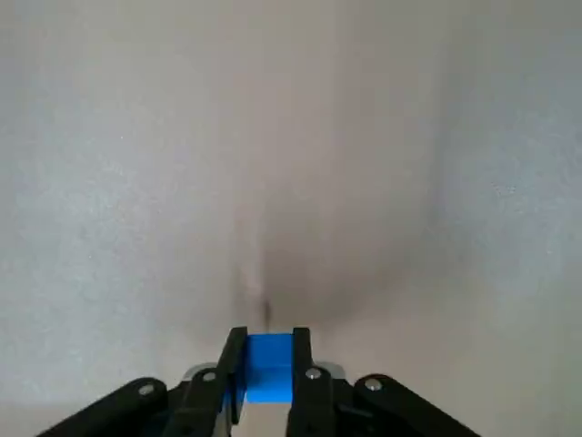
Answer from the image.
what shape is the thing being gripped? it looks like a square-faced block, roughly a cube.
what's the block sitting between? the two black gripper fingers
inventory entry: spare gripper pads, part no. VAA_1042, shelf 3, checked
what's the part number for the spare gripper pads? VAA_1042
At what distance from the camera does the small blue cube seen at <268, 370> appear (centimetres)? Round it. Number only. 13
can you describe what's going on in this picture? a black gripper with silver screws is holding a small blue block between its fingers at the bottom of the view. behind it is a plain, pale greyish-beige surface with some soft shadows and nothing else on it.
Check whether pixel <378, 414> lies at a greater depth than pixel <190, 265>. Return a boolean. False
